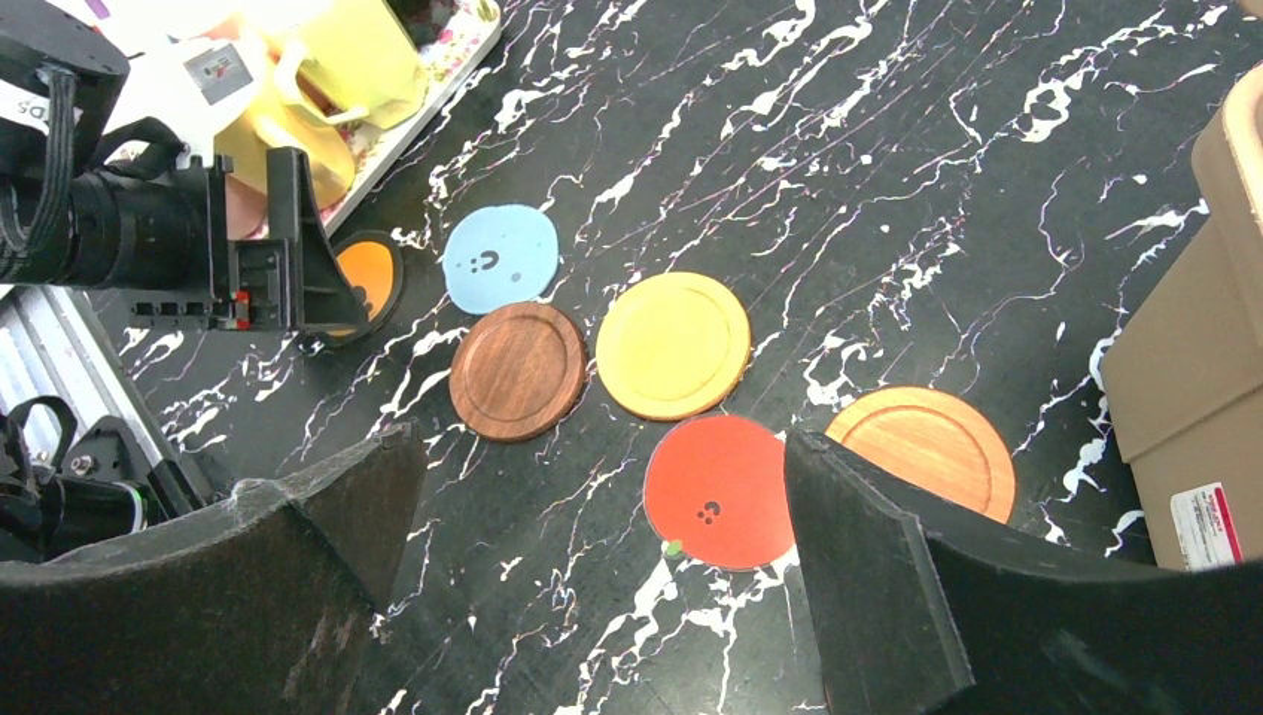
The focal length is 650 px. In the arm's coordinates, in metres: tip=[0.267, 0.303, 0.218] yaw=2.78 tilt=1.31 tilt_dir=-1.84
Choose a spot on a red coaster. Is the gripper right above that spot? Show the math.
Red coaster: pixel (717, 505)
Going straight down, the gripper lands at: (739, 555)
Gap right in the picture ~ -0.008 m
Gap up in the picture ~ 0.025 m
Picture right, in the arm's axes = (cos(yaw), sin(yaw)) = (cos(2.78), sin(2.78)) = (-0.935, 0.354)
Picture up, in the arm's axes = (-sin(yaw), cos(yaw)) = (-0.354, -0.935)
Move = gap right * picture right + gap up * picture up = -0.008 * (-0.935, 0.354) + 0.025 * (-0.354, -0.935) = (-0.001, -0.026) m
New position = tip + move = (0.267, 0.303) + (-0.001, -0.026) = (0.266, 0.277) m
Length of the move = sqrt((-0.001)**2 + (-0.026)**2) = 0.026 m
Lined up (within 0.02 m)? 0.026 >= 0.02, so no
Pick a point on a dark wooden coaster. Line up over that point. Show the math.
Dark wooden coaster: pixel (519, 365)
Going straight down, the gripper lands at: (739, 555)
Gap right in the picture ~ -0.123 m
Gap up in the picture ~ 0.117 m
Picture right, in the arm's axes = (cos(yaw), sin(yaw)) = (cos(2.78), sin(2.78)) = (-0.935, 0.354)
Picture up, in the arm's axes = (-sin(yaw), cos(yaw)) = (-0.354, -0.935)
Move = gap right * picture right + gap up * picture up = -0.123 * (-0.935, 0.354) + 0.117 * (-0.354, -0.935) = (0.074, -0.153) m
New position = tip + move = (0.267, 0.303) + (0.074, -0.153) = (0.341, 0.150) m
Length of the move = sqrt(0.074**2 + (-0.153)**2) = 0.170 m
Lined up before moving (within 0.02 m)? 0.170 >= 0.02, so no
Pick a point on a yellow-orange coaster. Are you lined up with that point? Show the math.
Yellow-orange coaster: pixel (672, 341)
Going straight down, the gripper lands at: (739, 555)
Gap right in the picture ~ -0.027 m
Gap up in the picture ~ 0.118 m
Picture right, in the arm's axes = (cos(yaw), sin(yaw)) = (cos(2.78), sin(2.78)) = (-0.935, 0.354)
Picture up, in the arm's axes = (-sin(yaw), cos(yaw)) = (-0.354, -0.935)
Move = gap right * picture right + gap up * picture up = -0.027 * (-0.935, 0.354) + 0.118 * (-0.354, -0.935) = (-0.017, -0.120) m
New position = tip + move = (0.267, 0.303) + (-0.017, -0.120) = (0.250, 0.183) m
Length of the move = sqrt((-0.017)**2 + (-0.120)**2) = 0.121 m
Lined up (within 0.02 m)? 0.121 >= 0.02, so no
